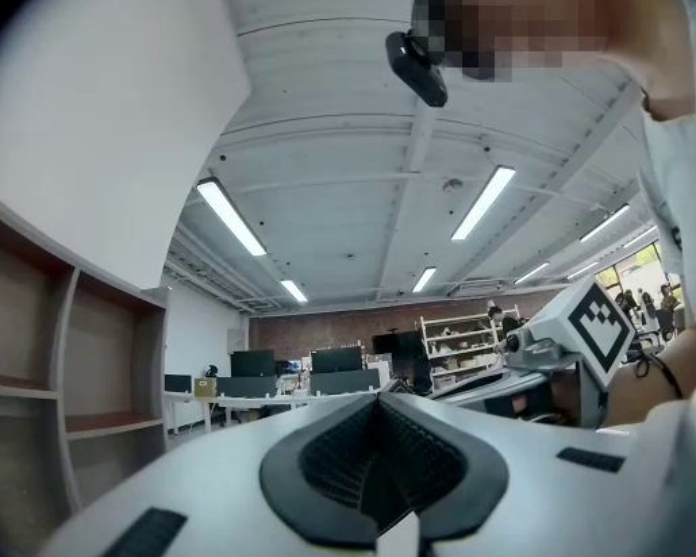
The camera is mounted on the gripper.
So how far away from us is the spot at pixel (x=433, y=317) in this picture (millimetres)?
Around 4774 millimetres.
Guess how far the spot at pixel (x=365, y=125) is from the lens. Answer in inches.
I'd say 59.7 inches.
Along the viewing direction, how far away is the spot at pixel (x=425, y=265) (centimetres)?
That's 397.8 centimetres.
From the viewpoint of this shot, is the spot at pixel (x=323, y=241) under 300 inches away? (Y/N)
Y
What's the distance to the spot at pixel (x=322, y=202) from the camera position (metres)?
Depth: 2.352 metres.
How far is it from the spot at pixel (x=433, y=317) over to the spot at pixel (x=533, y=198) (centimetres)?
Somewhere around 345.8 centimetres.
